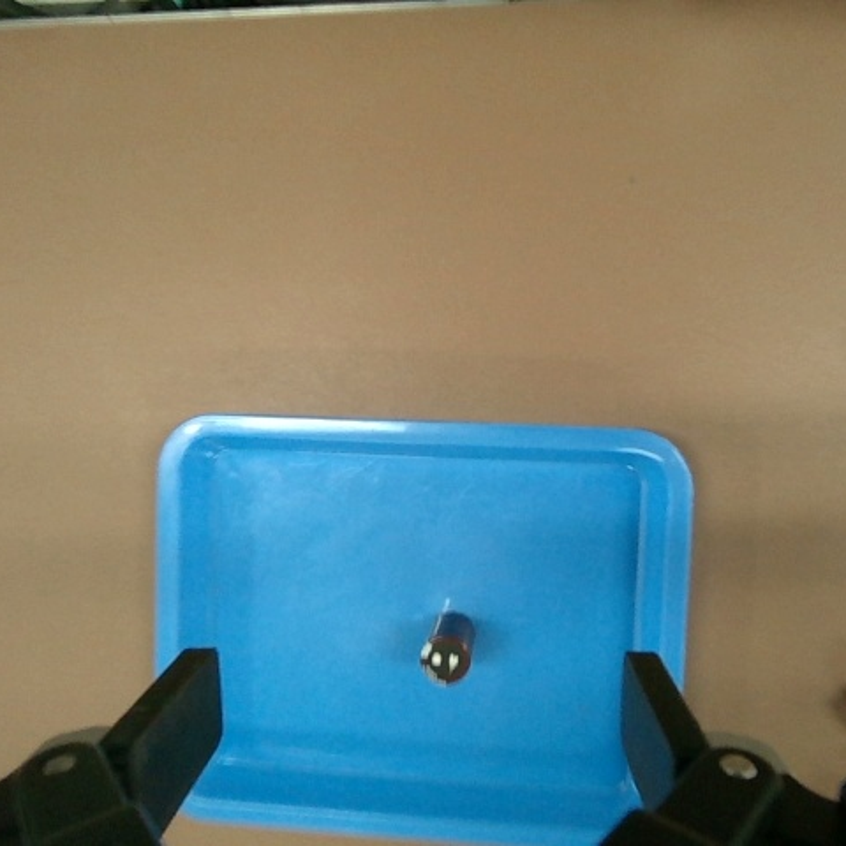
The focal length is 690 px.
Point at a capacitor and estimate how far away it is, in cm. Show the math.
Position in the image: (448, 651)
Opposite edges: (429, 638), (472, 658)
Span in the image = √((472 − 429)² + (658 − 638)²) = 47 px
Physical span ≈ 2.8 cm
Depth = focal length × physical span / span in the image = 690 × 2.8 / 47 = 41.1 cm
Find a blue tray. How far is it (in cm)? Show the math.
Position in the image: (319, 541)
Opposite edges: (157, 621), (682, 640)
Span in the image = √((682 − 157)² + (640 − 621)²) = 525 px
Physical span ≈ 33.6 cm
Depth = focal length × physical span / span in the image = 690 × 33.6 / 525 = 44.2 cm
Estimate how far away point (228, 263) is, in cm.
45.4
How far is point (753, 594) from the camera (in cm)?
44.2
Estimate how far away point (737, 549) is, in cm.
44.1
